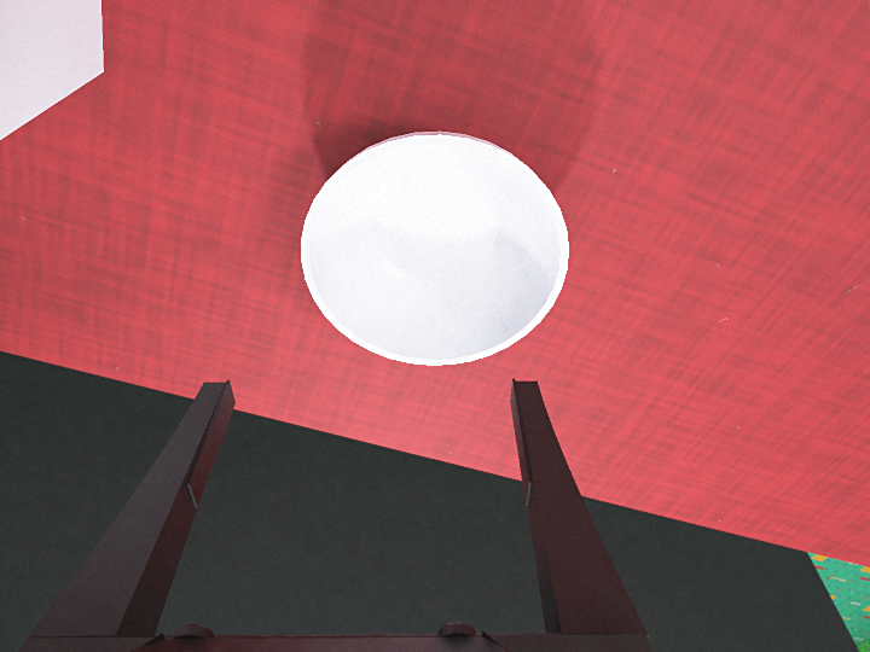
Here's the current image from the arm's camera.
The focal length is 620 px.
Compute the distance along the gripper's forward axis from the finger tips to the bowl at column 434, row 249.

Counting only the direction the gripper points, the bowl is ahead of the jaw tips by 12.1 cm.

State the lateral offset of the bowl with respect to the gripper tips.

Relative to the jaws, the side-to-side position of the bowl is 1.5 cm to the right.

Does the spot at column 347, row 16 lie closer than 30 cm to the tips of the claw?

Yes.

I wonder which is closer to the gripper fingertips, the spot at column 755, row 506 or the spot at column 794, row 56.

Of the spot at column 755, row 506 and the spot at column 794, row 56, the manipulator's fingertips sit nearer to the spot at column 794, row 56.

